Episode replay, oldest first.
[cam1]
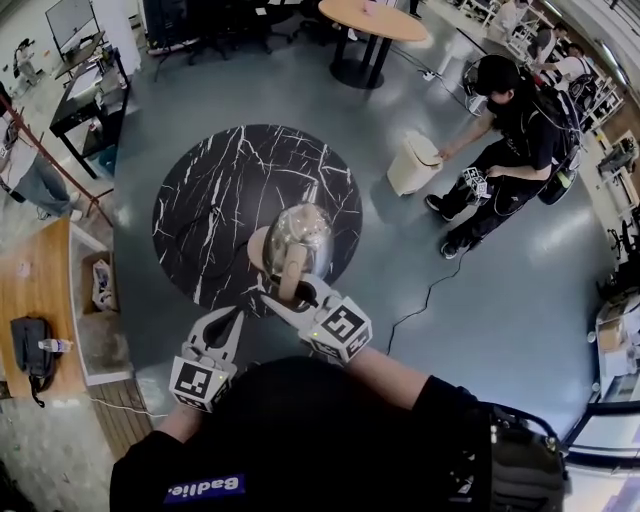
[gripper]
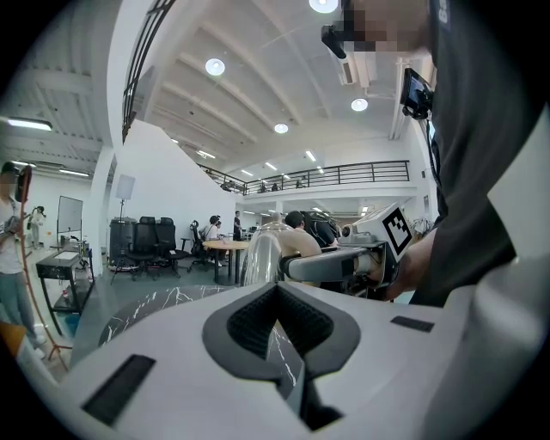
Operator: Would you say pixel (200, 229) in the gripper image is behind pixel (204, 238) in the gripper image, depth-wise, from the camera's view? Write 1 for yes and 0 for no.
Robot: 1
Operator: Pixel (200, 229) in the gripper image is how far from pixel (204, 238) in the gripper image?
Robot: Roughly 0.72 meters.
